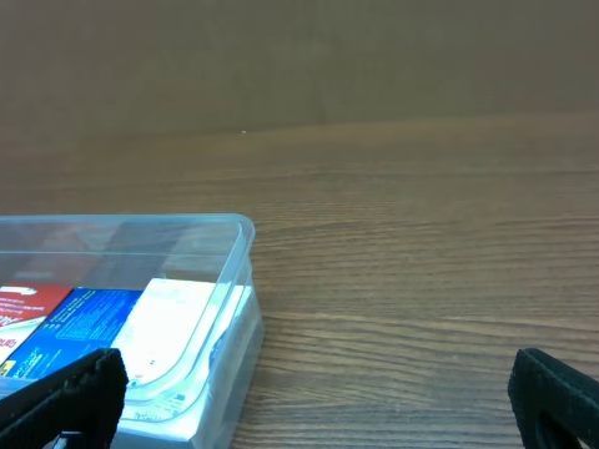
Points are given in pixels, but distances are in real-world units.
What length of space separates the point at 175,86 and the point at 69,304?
16.31 inches

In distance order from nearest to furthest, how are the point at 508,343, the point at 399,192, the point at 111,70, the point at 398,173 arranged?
the point at 508,343 < the point at 399,192 < the point at 398,173 < the point at 111,70

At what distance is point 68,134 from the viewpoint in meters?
0.731

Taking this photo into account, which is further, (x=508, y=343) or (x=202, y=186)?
(x=202, y=186)

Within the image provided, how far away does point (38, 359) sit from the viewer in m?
0.280

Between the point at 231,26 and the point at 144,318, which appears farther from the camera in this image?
the point at 231,26

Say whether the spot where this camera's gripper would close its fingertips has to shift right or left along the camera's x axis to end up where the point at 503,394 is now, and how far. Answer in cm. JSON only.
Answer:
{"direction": "right", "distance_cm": 12.4}

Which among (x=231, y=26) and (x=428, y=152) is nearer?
(x=428, y=152)

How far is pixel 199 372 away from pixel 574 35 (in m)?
0.568

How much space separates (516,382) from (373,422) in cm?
17.6

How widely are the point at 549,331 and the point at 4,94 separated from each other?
858 millimetres

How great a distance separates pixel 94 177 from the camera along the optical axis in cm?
59.5

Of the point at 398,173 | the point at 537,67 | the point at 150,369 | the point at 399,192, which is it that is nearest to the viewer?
the point at 150,369

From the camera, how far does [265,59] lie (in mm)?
578

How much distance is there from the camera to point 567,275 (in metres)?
0.311

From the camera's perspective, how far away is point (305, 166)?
20.49 inches

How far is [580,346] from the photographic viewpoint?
26.1 centimetres

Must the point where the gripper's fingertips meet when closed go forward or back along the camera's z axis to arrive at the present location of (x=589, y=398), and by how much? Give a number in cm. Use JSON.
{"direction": "back", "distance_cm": 2.8}

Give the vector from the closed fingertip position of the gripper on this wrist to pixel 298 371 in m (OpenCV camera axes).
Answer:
(-0.003, 0.068, 0.189)

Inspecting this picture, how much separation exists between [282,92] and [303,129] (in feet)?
0.202

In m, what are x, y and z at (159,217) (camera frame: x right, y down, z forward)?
(-0.097, -0.005, 0.284)

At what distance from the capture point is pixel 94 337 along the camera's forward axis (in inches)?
11.33

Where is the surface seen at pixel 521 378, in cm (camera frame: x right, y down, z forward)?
(5.0, 3.5, 8.9)

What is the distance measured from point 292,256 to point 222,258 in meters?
0.101

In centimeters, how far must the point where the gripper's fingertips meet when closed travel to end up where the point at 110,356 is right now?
4.6

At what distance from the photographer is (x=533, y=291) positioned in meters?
0.304

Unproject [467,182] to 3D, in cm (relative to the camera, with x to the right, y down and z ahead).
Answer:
(18.3, -4.6, 43.4)
